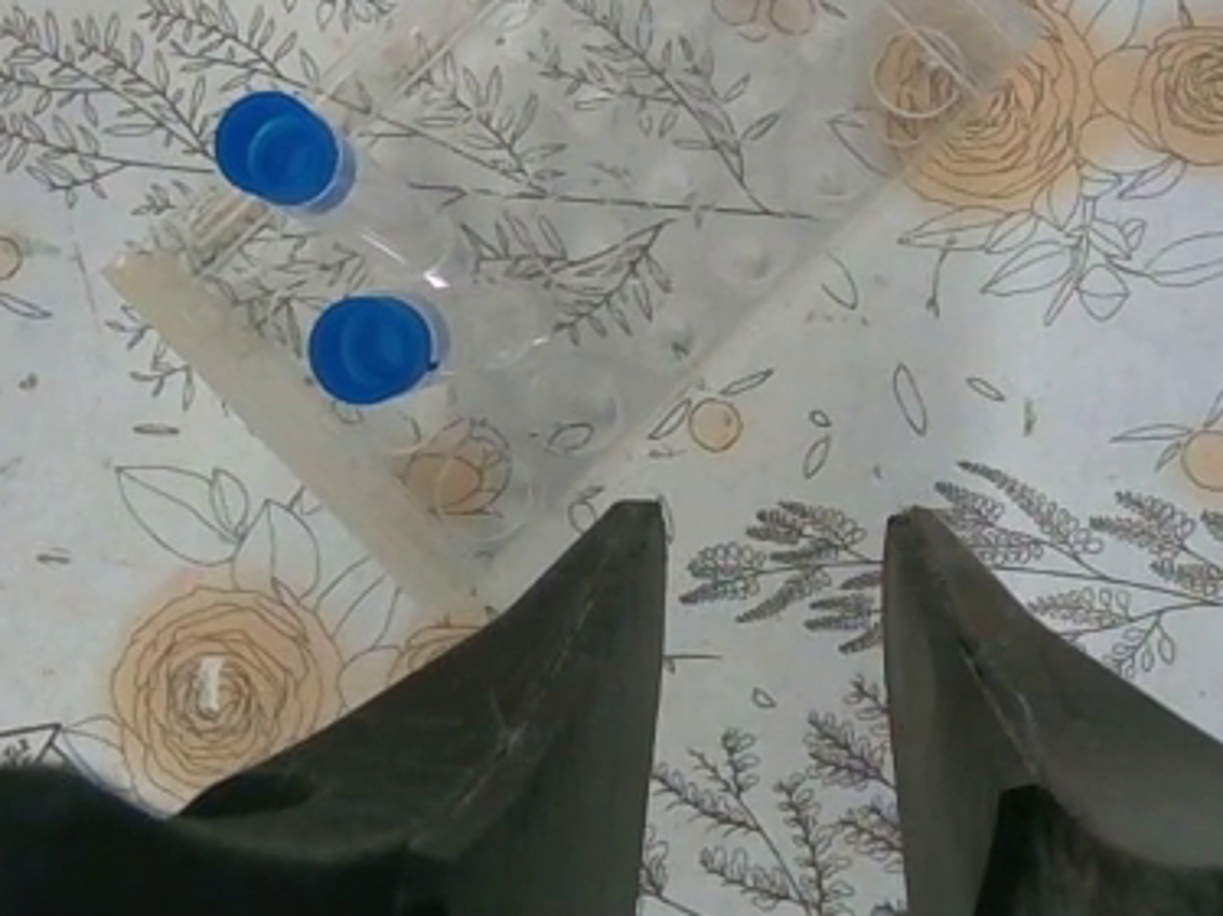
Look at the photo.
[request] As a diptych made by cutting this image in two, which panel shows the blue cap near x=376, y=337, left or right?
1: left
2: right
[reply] 1
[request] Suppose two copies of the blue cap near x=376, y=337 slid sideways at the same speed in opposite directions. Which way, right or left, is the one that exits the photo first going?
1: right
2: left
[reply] 2
